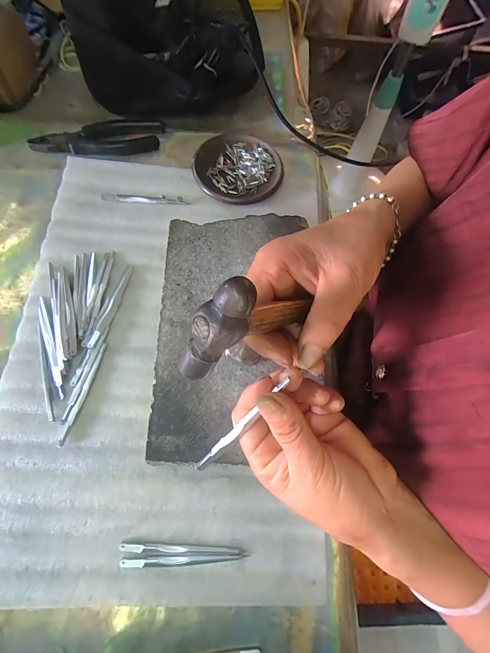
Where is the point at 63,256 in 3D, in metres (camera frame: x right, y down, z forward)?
(-0.208, -0.081, 0.351)

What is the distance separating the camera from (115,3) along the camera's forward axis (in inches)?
14.62

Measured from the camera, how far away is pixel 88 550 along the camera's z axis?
26.6 centimetres

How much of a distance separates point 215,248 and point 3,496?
297 mm

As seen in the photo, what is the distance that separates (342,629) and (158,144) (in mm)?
564

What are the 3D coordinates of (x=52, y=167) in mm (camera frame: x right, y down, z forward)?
(-248, -206, 394)

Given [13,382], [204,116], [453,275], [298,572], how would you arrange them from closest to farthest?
[453,275]
[298,572]
[13,382]
[204,116]

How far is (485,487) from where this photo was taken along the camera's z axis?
170 mm

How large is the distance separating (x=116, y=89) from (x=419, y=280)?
477 millimetres

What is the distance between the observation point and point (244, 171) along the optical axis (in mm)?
403

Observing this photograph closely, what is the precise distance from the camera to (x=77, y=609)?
0.251 m

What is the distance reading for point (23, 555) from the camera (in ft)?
0.855

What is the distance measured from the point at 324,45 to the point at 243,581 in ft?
4.893

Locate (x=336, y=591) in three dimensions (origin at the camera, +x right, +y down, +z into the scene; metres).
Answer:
(0.080, 0.231, 0.266)

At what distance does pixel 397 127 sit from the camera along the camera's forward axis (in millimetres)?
1200

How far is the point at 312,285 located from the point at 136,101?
1.438 feet

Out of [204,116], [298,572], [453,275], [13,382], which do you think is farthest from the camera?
[204,116]

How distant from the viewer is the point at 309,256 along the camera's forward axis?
178 millimetres

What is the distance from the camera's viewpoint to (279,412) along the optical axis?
0.180 meters

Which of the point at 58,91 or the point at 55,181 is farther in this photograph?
the point at 58,91

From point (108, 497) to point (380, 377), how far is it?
0.261 meters

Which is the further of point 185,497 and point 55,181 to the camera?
point 55,181

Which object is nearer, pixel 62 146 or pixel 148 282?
pixel 148 282
